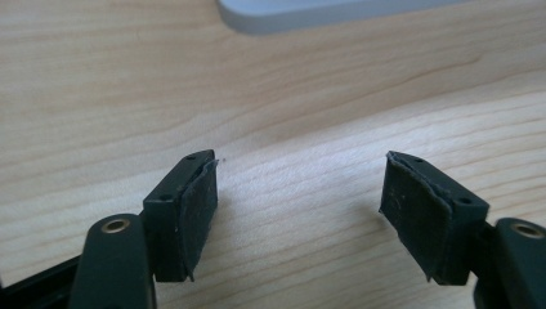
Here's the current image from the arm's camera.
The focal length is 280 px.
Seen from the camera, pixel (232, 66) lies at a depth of 145 millimetres.
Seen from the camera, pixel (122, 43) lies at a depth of 151 millimetres.
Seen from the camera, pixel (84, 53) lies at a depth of 146 millimetres.
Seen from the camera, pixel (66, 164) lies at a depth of 116 millimetres.
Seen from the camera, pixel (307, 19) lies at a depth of 157 millimetres.
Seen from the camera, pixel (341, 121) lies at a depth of 130 millimetres.
